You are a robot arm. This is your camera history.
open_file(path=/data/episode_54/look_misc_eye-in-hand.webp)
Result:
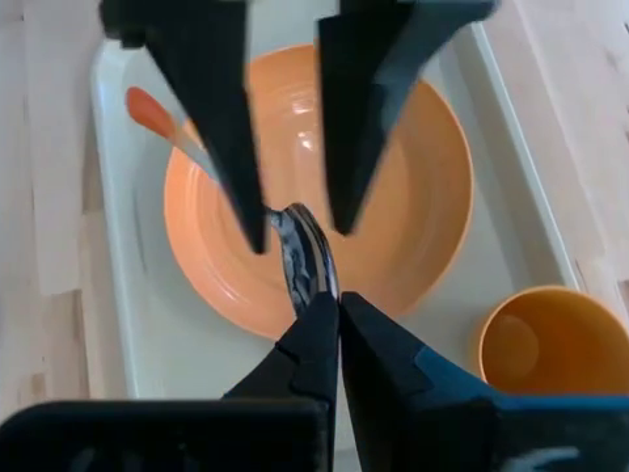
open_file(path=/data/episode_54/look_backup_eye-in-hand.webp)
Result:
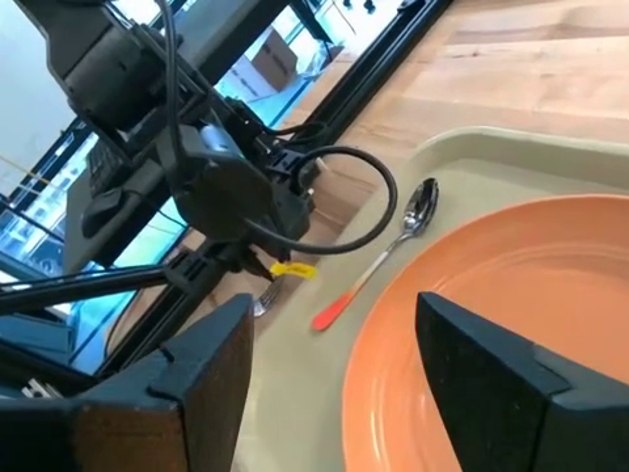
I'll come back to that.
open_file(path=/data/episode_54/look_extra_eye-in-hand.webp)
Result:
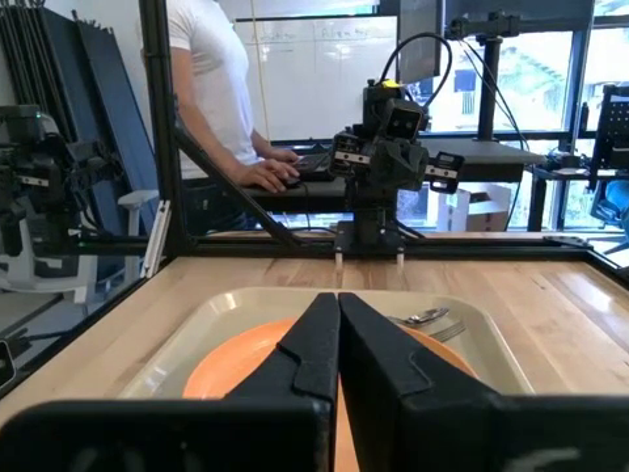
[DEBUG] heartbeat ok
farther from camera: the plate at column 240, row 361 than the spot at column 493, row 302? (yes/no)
No
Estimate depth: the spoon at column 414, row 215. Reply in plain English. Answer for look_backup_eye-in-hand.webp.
0.391 meters from the camera.
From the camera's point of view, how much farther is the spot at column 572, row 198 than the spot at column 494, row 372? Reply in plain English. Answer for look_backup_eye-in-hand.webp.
That's about 0.205 meters.
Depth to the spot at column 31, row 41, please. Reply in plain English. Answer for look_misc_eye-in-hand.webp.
Close to 0.453 meters.
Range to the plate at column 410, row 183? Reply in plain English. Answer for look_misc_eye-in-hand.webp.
Somewhere near 0.356 meters.
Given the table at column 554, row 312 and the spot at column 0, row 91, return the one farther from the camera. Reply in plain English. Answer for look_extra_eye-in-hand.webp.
My answer is the spot at column 0, row 91.
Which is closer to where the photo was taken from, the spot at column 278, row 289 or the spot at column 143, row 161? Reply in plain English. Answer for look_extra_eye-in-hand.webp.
It looks like the spot at column 278, row 289 is nearer.
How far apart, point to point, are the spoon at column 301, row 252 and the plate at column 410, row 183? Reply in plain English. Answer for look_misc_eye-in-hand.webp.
They're about 0.243 meters apart.
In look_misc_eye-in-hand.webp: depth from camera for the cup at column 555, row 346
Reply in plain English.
Somewhere near 0.288 meters.
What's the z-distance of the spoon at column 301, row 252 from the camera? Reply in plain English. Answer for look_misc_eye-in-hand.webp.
Roughly 0.133 meters from the viewpoint.
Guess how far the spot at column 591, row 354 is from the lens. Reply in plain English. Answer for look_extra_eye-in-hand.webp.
It's roughly 0.460 meters from the lens.
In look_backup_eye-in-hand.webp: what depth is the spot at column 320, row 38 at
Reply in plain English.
The camera is 2.492 meters from the spot at column 320, row 38.
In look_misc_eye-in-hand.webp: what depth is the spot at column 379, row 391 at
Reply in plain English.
About 0.069 meters from the camera.
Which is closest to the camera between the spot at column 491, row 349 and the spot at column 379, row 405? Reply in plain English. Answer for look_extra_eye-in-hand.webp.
The spot at column 379, row 405, it seems.
